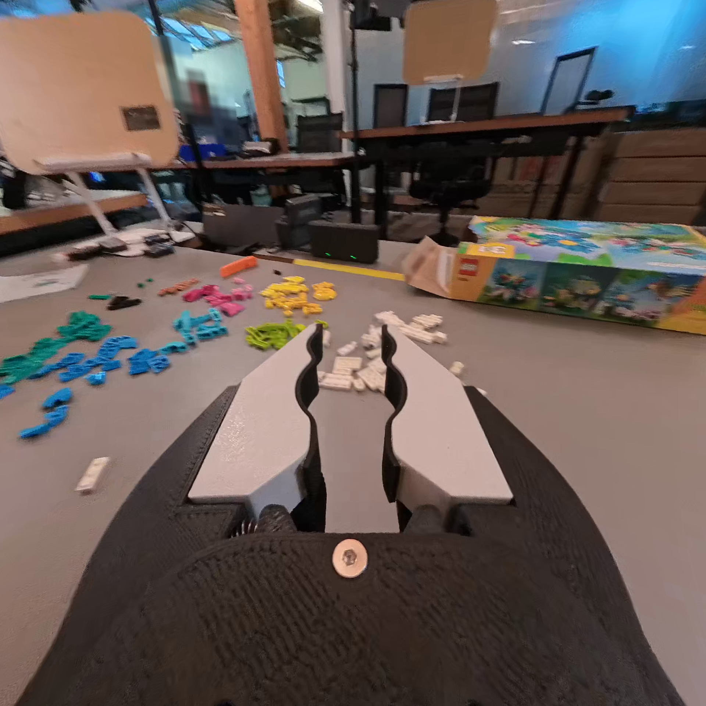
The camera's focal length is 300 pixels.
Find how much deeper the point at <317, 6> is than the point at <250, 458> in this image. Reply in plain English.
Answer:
3.116 meters.
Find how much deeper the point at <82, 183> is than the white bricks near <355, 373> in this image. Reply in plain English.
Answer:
0.361 meters.
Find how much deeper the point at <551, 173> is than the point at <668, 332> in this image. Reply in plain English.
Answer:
2.680 meters.
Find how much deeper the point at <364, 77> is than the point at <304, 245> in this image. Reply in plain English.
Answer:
2.648 meters.
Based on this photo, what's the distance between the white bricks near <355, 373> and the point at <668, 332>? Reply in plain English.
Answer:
Around 0.320 meters, point to point.
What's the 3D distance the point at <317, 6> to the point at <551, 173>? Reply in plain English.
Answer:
I'd say 3.069 meters.
